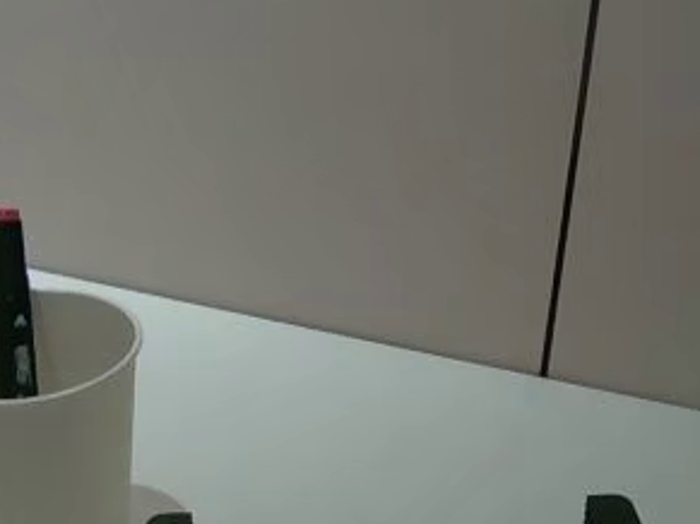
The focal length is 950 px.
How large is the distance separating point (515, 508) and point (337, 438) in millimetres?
102

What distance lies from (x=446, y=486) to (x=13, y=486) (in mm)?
213

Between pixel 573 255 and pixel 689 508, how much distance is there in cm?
14.8

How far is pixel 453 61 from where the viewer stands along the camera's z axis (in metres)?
0.51

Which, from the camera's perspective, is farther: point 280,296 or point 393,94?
point 280,296

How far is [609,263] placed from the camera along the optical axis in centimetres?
52.7

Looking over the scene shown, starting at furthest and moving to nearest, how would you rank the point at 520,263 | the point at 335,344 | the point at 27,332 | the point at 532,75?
1. the point at 335,344
2. the point at 520,263
3. the point at 532,75
4. the point at 27,332

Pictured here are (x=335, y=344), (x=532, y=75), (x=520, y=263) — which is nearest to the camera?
(x=532, y=75)

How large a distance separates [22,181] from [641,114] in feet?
1.32

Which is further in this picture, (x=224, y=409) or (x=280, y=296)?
(x=280, y=296)

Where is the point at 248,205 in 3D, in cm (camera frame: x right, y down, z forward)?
(-6.2, -3.5, 59.0)

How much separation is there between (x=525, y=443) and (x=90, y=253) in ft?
1.05

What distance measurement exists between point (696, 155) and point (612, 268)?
0.08 m

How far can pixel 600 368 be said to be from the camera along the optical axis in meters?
0.56

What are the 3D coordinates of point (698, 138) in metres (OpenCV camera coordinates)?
(0.179, -0.064, 0.481)

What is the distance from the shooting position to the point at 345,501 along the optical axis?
462mm

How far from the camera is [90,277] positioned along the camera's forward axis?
0.65 meters

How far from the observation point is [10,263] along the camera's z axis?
392 millimetres

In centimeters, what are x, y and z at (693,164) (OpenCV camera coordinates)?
(17.9, -5.1, 48.8)

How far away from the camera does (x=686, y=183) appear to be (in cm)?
49.3

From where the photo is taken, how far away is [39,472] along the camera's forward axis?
1.149 feet

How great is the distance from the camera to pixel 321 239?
0.58 m

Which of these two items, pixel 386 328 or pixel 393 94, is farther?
pixel 386 328
